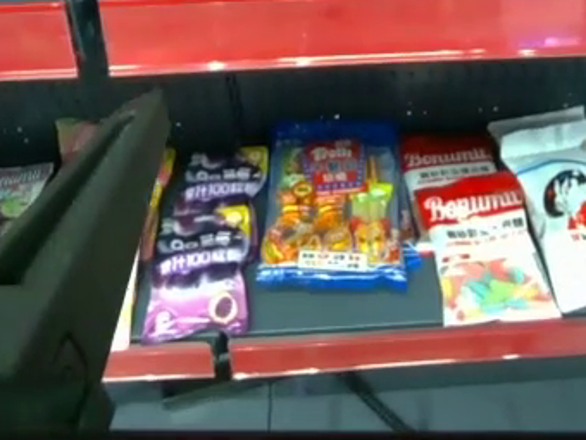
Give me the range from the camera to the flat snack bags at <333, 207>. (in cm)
About 66.9 cm from the camera.
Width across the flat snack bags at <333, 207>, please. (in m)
0.153 m wide.
